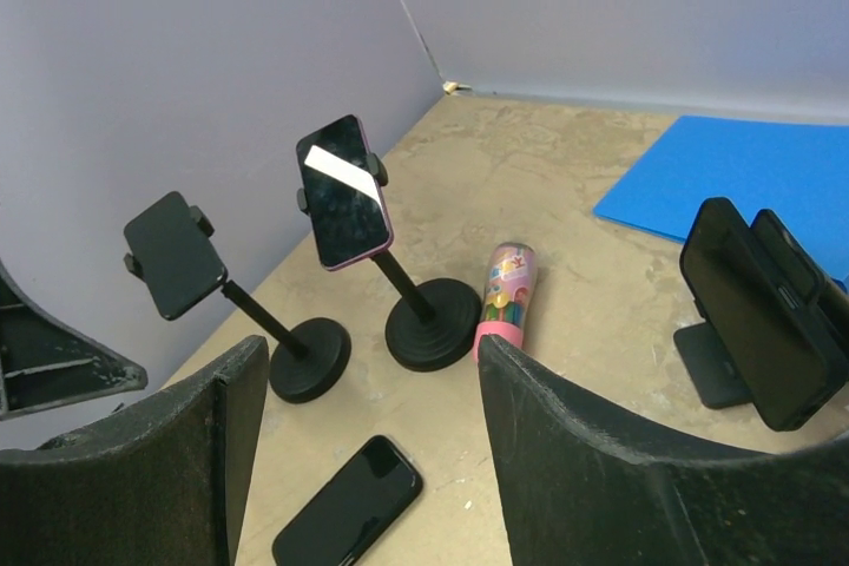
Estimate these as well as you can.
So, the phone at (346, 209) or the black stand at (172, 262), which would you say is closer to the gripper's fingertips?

The phone

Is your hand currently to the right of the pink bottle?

No

